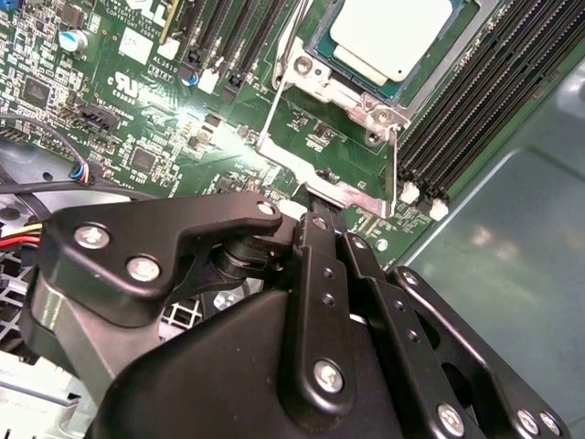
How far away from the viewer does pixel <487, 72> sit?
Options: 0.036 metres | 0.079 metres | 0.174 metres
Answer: 0.174 metres
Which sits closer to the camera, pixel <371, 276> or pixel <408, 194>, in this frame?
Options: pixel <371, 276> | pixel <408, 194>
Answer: pixel <371, 276>
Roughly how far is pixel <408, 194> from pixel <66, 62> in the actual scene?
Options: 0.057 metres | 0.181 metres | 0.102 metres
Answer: 0.181 metres
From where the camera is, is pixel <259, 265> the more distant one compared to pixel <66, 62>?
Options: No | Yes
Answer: No
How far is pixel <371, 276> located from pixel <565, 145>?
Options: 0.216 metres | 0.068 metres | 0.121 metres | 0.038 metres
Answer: 0.121 metres
